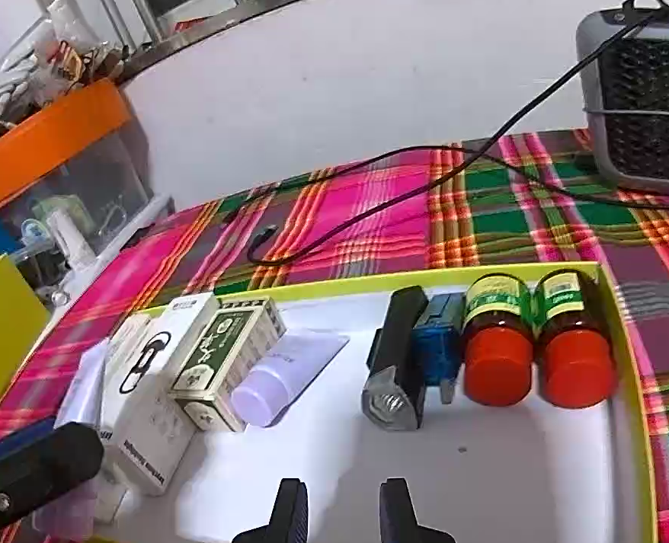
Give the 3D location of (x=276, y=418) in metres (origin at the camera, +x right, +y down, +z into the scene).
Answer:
(-0.028, 0.069, 0.215)

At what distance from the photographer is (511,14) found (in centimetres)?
52.2

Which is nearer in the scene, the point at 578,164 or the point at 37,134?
the point at 578,164

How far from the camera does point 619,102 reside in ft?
0.847

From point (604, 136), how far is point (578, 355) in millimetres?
203

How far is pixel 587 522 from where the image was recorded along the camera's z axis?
0.126 metres

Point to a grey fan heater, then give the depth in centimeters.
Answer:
(664,106), 24.0 centimeters

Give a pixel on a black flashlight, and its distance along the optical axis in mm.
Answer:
[397,368], 177 mm

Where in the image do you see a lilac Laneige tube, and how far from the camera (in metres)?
(286,372), 0.210 metres

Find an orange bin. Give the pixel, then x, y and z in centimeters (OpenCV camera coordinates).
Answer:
[39, 140], at (-36.1, -18.2, 48.9)

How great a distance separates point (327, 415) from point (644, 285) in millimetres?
179

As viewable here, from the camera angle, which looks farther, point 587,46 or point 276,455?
point 587,46

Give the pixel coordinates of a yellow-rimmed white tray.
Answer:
[629, 334]

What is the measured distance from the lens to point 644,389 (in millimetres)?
162

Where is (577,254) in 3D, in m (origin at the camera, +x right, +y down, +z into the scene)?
(0.142, -0.015, 0.252)

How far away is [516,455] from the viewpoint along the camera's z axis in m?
0.158

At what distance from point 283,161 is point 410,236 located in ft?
1.364

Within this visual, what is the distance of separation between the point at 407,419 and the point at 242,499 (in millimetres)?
79

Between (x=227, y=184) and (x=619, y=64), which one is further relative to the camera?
(x=227, y=184)

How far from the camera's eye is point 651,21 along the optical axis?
218 mm

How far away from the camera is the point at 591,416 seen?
0.520 feet

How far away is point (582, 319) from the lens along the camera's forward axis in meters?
0.164
